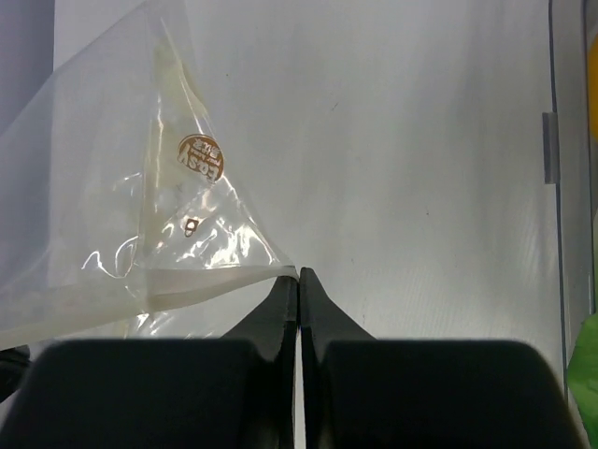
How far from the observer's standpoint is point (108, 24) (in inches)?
18.31

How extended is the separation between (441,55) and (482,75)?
0.035 meters

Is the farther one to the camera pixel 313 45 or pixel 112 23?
pixel 112 23

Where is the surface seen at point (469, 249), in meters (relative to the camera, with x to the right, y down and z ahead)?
(0.127, 0.016, 0.278)

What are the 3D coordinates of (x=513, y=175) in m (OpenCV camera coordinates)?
(0.151, -0.038, 0.260)

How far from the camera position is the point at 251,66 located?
36.3cm

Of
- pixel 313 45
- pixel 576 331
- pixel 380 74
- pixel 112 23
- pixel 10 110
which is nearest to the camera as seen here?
pixel 576 331

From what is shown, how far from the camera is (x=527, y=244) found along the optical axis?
25.9cm

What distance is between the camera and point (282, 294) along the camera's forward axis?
11.2 cm

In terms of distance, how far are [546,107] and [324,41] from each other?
0.607 feet

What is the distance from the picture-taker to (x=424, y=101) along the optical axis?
28.6cm

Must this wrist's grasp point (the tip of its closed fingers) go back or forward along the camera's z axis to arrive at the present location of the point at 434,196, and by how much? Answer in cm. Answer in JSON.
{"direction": "forward", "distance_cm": 13.8}

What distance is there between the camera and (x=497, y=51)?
259 millimetres

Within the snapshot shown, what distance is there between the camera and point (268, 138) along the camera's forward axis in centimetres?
36.0

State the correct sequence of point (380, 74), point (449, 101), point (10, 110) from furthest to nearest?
point (10, 110), point (380, 74), point (449, 101)

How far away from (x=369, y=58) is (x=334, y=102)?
46 millimetres

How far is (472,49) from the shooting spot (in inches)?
10.52

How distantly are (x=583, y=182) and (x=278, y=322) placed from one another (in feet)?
0.556

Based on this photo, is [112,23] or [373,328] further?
[112,23]

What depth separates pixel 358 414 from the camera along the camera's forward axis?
3.0 cm

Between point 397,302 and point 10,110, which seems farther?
point 10,110

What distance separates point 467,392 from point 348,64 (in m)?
0.324

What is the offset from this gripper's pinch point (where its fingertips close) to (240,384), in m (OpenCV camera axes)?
(-0.004, -0.004, -0.114)

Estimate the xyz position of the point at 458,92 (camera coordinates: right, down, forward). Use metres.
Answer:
(0.117, -0.103, 0.274)

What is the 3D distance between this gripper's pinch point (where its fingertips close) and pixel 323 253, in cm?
19.1

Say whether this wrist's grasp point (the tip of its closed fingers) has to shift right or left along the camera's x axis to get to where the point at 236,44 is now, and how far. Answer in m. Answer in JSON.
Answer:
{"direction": "left", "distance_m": 0.065}

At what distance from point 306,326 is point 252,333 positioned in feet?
0.043
